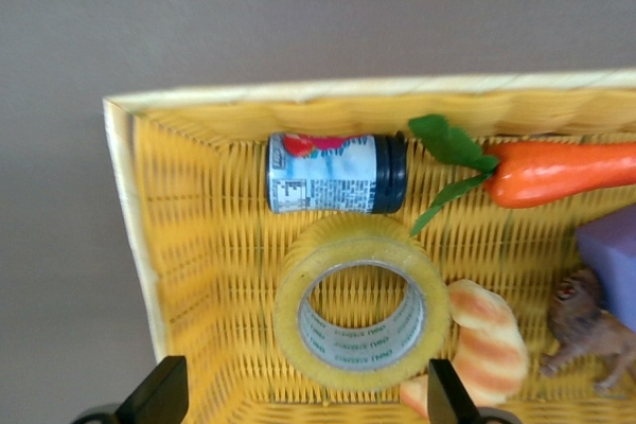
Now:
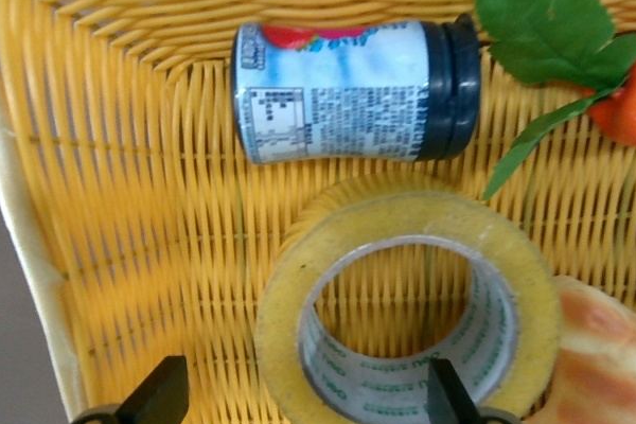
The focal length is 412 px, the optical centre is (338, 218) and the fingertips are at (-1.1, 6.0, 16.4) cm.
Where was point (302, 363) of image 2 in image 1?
[299, 330]
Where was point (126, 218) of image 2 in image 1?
[190, 238]
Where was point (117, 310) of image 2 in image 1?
[184, 295]
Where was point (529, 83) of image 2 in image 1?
[445, 162]
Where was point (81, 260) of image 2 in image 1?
[168, 266]
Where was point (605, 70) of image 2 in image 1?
[483, 166]
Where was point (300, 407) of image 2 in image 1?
[297, 356]
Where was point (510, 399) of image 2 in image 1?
[421, 353]
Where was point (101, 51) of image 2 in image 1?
[184, 143]
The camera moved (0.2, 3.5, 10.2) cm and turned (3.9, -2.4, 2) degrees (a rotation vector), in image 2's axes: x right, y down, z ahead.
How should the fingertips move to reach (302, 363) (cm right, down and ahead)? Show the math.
Match in image 1: (299, 330)
Lens distortion: small
Without the rotation = (299, 330) rotated by (-3.9, 2.4, -2) degrees = (320, 361)
Parallax in x = 320 - 302 = 18 px
Pixels from centre = 320 - 338 = -18 px
Depth = (focal length * move right - pixels from centre * move ahead) / parallax = (412 * 0.2 - (-18) * 10.2) / 18 = (82.4 - (-183.6)) / 18 = 266 / 18 = 14.8 cm
Right of the camera = (x - centre x) * depth / focal length = (302 - 338) * 14.8 / 412 = -1.3 cm
Down from the camera = (y - centre y) * depth / focal length = (363 - 218) * 14.8 / 412 = 5.2 cm
From the fingertips = (right, down, depth) - fingertips = (-1.3, 5.2, 14.8) - (-1.1, 6.0, 16.4) = (-0.2, -0.8, -1.6) cm
Between the fingers? yes
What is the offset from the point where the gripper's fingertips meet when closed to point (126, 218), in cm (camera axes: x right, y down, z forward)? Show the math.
Match in image 1: (190, 238)
Lens distortion: small
Without the rotation = (190, 238) rotated by (-3.9, 2.4, -2) degrees = (210, 271)
Parallax in x = 210 - 126 = 84 px
Pixels from centre = 210 - 338 = -128 px
Depth = (focal length * move right - pixels from centre * move ahead) / parallax = (412 * 0.2 - (-128) * 10.2) / 84 = (82.4 - (-1305.6)) / 84 = 1388 / 84 = 16.5 cm
Right of the camera = (x - centre x) * depth / focal length = (126 - 338) * 16.5 / 412 = -8.5 cm
Down from the camera = (y - centre y) * depth / focal length = (218 - 218) * 16.5 / 412 = 0.0 cm
From the fingertips = (right, down, depth) - fingertips = (-8.5, 0.0, 16.5) - (-1.1, 6.0, 16.4) = (-7.4, -6.0, 0.1) cm
Between the fingers? no
